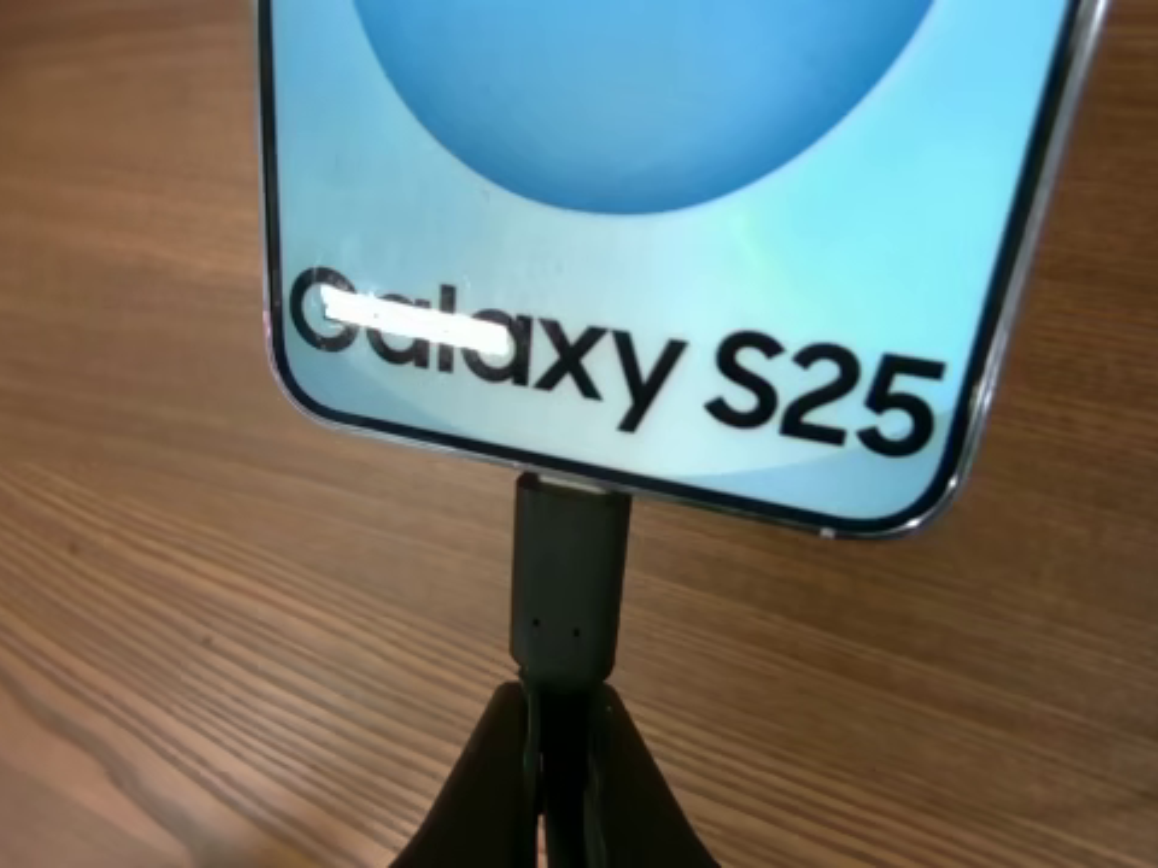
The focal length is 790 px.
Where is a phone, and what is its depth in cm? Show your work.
Position in the image: (654, 215)
Edge pixels: (266, 268), (1026, 268)
Apparent size = 1026 - 266 = 760 px
Real size ≈ 6.7 cm
Depth = focal length * real size / apparent size = 790 * 6.7 / 760 = 7.0 cm
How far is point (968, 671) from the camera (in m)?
0.251
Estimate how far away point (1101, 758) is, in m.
0.236
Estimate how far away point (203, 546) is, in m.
0.373
